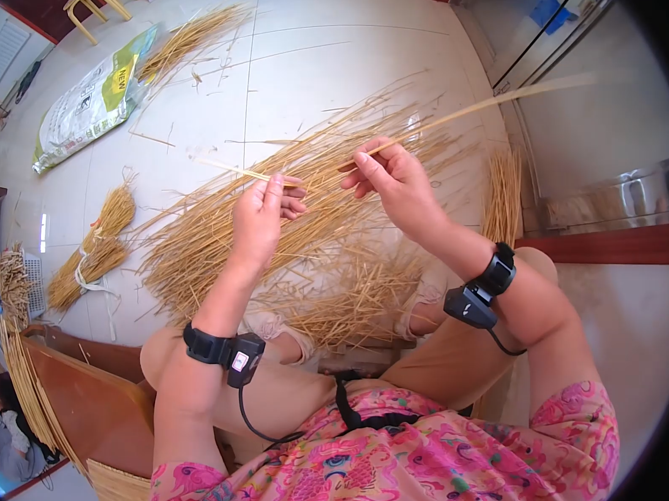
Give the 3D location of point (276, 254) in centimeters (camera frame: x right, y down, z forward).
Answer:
(-15.6, 1.0, 68.6)

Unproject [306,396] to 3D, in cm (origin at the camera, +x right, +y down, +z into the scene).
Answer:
(-4.3, 26.5, 41.6)

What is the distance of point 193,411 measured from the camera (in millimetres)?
232

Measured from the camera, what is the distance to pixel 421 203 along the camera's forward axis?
246mm

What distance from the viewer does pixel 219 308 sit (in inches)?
10.45

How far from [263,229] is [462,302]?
0.235 meters

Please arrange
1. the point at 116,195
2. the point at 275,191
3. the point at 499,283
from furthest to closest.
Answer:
the point at 116,195
the point at 275,191
the point at 499,283

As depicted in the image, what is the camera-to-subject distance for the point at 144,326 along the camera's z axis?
69.3 centimetres

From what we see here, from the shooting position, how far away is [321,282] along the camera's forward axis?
709 millimetres

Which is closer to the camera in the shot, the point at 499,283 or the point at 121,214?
the point at 499,283

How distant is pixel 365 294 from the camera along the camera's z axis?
0.654 m

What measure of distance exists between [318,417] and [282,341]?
272mm

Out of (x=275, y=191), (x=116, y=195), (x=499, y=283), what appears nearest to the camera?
(x=499, y=283)

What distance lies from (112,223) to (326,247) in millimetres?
738

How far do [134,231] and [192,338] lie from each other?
0.692 meters

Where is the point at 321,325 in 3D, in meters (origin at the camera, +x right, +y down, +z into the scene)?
(-0.033, 0.203, 0.689)

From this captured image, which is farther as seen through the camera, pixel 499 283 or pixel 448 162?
pixel 448 162

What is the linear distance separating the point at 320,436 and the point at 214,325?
237 millimetres

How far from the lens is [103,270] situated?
0.644m

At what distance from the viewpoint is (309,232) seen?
675 millimetres

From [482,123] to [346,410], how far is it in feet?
3.005

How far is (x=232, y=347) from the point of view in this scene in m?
0.269

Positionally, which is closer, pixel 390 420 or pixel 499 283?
pixel 499 283
